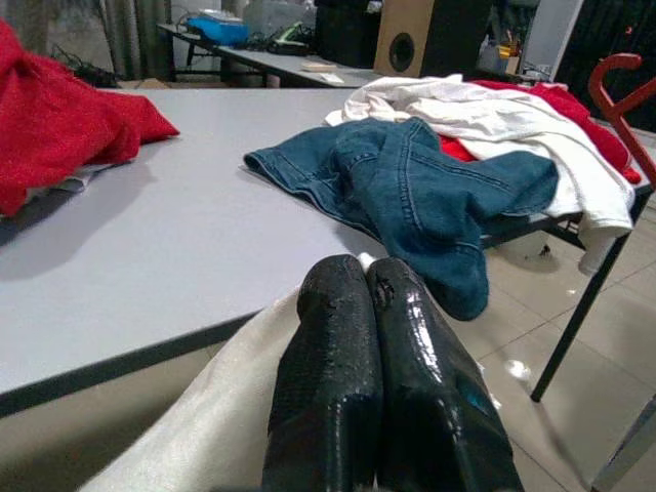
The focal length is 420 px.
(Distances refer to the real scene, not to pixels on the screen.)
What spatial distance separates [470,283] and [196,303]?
0.659 feet

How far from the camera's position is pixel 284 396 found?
0.06 metres

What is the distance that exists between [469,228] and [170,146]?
15.48 inches

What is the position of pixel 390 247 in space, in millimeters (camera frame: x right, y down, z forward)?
(43, 2, 329)

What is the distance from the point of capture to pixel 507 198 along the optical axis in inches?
15.44

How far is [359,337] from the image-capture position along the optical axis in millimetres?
64

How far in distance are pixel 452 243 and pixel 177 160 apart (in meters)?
0.34

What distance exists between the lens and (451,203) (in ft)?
1.07

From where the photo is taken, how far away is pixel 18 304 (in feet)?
0.86

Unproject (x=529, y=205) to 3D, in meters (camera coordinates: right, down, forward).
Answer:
(0.199, -0.041, 0.430)

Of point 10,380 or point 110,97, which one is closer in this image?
point 10,380

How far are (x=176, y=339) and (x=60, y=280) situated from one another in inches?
3.97

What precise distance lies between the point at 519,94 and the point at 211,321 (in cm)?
60.6

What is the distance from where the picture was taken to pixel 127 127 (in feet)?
1.43

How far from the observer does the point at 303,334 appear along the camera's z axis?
67 mm

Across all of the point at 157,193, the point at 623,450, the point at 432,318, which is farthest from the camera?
the point at 623,450

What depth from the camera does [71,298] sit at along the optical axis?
273 millimetres

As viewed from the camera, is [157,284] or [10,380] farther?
[157,284]

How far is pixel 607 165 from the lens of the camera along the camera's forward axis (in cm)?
53.9

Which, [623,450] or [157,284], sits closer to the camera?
[157,284]

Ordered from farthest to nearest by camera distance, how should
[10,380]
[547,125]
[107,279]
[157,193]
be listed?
[547,125]
[157,193]
[107,279]
[10,380]

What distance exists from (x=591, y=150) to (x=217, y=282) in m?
0.50

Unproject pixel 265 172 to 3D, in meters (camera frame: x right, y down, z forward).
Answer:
(-0.078, -0.083, 0.479)
